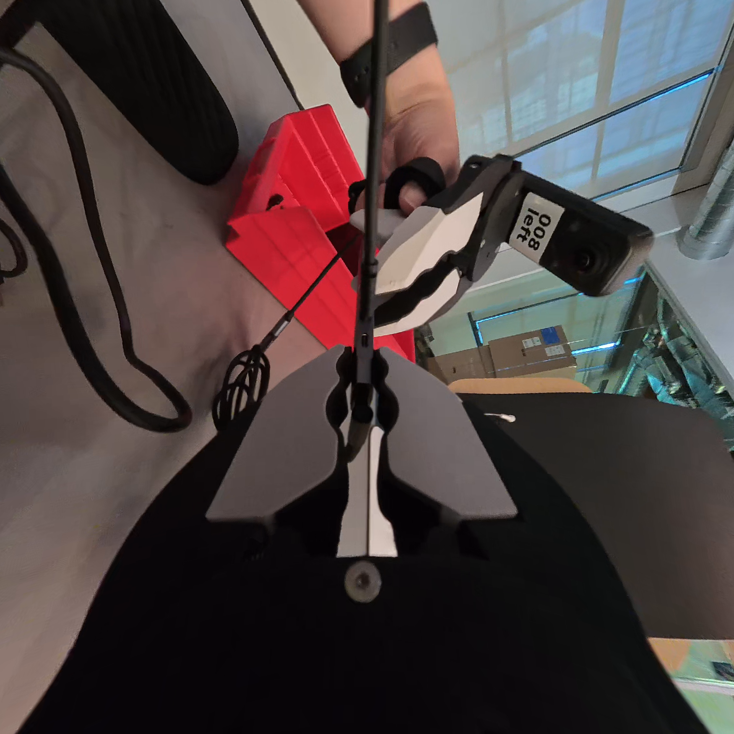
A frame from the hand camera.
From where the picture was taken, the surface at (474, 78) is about 7.3 ft away.
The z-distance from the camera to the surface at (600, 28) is 6.6 ft.
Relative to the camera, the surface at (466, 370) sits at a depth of 11.1 ft.
